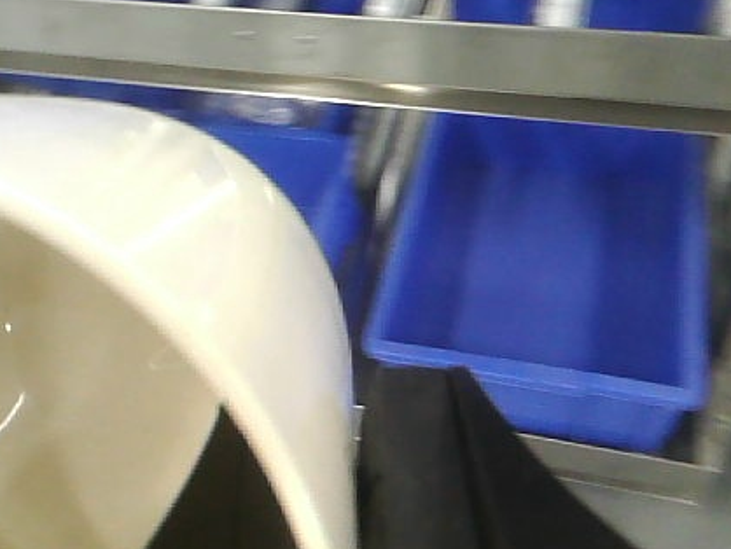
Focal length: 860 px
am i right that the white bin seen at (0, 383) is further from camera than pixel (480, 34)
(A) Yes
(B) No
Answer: (B) No
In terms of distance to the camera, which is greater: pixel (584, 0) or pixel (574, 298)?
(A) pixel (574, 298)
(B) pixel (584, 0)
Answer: (A) pixel (574, 298)
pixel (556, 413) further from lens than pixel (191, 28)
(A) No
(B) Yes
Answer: (B) Yes
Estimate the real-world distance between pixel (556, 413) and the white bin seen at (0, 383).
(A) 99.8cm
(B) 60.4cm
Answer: (A) 99.8cm
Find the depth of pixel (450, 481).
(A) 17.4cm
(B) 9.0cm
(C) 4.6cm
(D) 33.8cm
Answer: (B) 9.0cm
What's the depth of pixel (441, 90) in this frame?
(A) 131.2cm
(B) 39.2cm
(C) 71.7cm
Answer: (C) 71.7cm
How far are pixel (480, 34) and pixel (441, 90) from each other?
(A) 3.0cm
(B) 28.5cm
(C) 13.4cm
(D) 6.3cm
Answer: (D) 6.3cm
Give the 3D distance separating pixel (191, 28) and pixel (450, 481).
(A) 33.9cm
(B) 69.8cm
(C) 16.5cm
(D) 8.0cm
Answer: (B) 69.8cm
